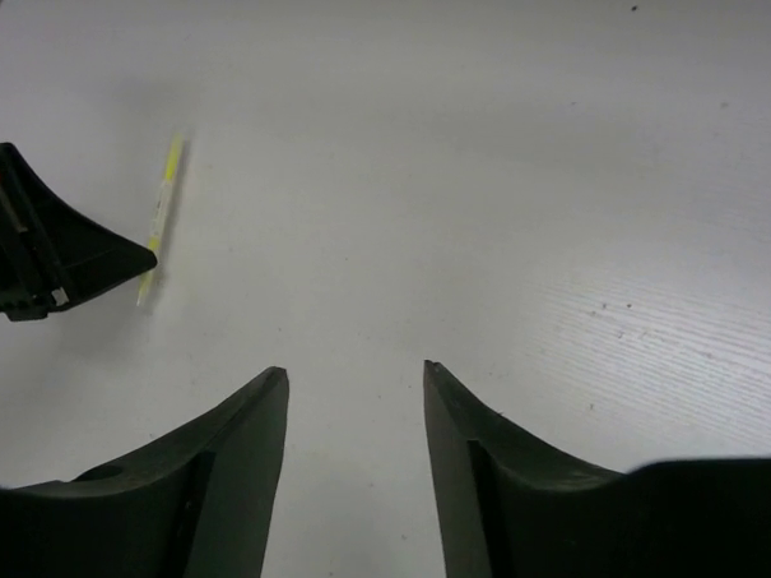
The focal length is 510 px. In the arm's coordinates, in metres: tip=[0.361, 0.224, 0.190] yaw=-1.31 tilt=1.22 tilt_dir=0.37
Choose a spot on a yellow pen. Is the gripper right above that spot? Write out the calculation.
Yellow pen: at (173, 158)
Going straight down, the gripper lands at: (452, 428)
Gap right in the picture ≈ -0.219 m
Gap up in the picture ≈ 0.232 m
Picture right, in the arm's axes = (cos(yaw), sin(yaw)) = (cos(-1.31), sin(-1.31)) = (0.258, -0.966)
Picture up, in the arm's axes = (-sin(yaw), cos(yaw)) = (0.966, 0.258)
Move = gap right · picture right + gap up · picture up = -0.219 · (0.258, -0.966) + 0.232 · (0.966, 0.258) = (0.168, 0.271) m
Target = tip + move = (0.361, 0.224) + (0.168, 0.271) = (0.529, 0.495) m
Distance to move = √(0.168² + 0.271²) = 0.319 m
Lined up (within 0.02 m)? 0.319 ≥ 0.02, so no
